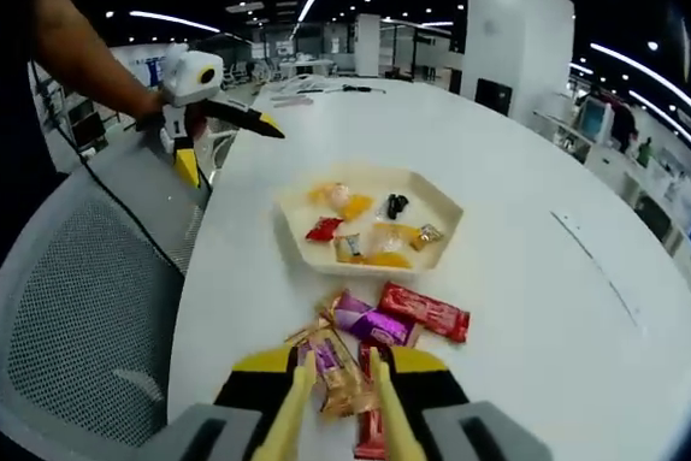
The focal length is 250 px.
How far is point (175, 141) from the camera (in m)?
0.237
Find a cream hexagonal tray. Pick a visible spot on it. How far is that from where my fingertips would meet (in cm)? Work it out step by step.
Where the fingertips would meet: pixel (364, 340), depth ≈ 12.8 cm
Cream hexagonal tray: pixel (429, 206), depth ≈ 32.3 cm
Forward = object depth − fingertip depth = 32.3 − 12.8 = 19.5 cm
Right of the fingertips ≈ 10.4 cm
Down from the fingertips ≈ -9.6 cm
Distance = √(forward² + right² + down²) = √(19.5² + 10.4² + (-9.6)²) = 24.1 cm
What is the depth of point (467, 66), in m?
2.399
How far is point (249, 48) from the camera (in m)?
4.808
